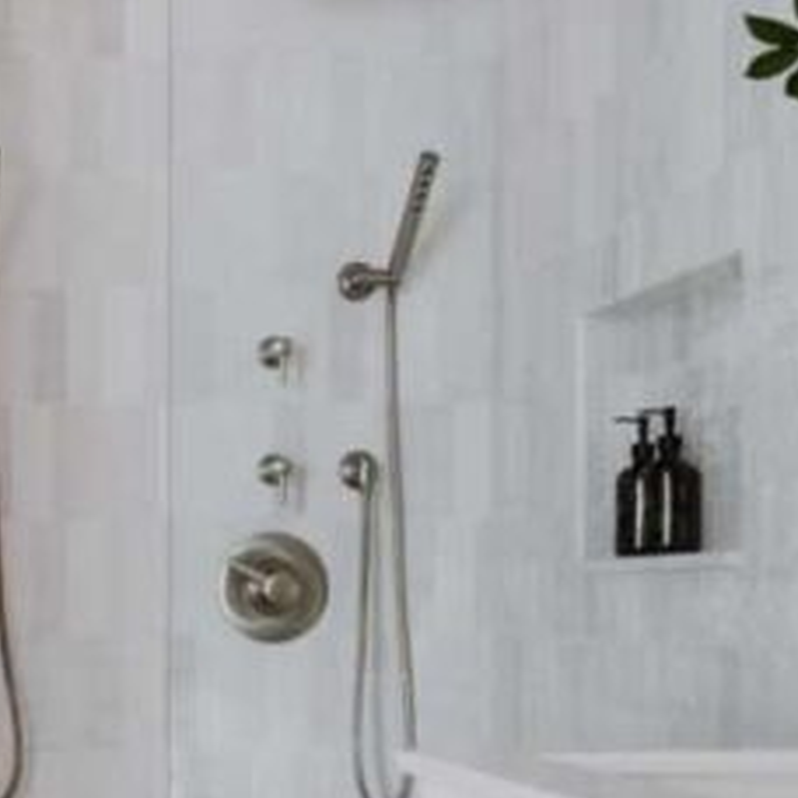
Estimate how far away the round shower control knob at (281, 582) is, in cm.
225.4
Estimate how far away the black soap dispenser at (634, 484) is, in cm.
221.1
